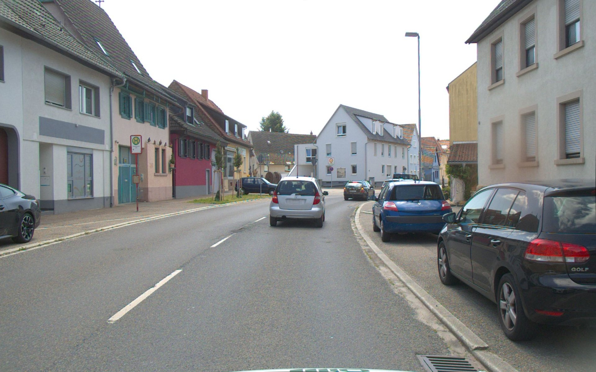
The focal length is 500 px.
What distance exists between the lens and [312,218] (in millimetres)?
15960

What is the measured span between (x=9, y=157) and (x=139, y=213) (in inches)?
203

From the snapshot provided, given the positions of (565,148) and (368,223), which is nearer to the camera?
(565,148)

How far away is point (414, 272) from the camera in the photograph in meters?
8.35

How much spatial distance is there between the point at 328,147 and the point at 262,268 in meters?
65.3

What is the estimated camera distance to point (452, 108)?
101ft

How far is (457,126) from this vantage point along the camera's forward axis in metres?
30.8

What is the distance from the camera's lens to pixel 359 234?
14.3 m

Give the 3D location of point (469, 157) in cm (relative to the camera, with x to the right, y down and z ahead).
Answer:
(860, -123, 2581)

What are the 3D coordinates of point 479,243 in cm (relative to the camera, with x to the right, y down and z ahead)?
(202, 66, 573)

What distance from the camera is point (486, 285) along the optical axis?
18.8 ft

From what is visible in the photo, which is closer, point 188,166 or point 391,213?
point 391,213

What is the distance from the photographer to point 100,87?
22.8 m

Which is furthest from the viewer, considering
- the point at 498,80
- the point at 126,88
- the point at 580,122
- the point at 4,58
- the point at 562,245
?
the point at 126,88

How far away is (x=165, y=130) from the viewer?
3216cm

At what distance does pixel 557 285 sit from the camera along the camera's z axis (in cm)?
428

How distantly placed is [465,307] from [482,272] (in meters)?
0.58

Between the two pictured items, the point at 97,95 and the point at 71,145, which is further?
the point at 97,95

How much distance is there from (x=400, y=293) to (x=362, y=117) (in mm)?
66229

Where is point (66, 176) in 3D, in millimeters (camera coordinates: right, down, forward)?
(-9419, -230, 19950)

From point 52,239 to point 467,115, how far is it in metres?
25.0

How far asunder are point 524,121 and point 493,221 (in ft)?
41.7

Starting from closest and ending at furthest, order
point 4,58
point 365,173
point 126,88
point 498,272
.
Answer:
1. point 498,272
2. point 4,58
3. point 126,88
4. point 365,173
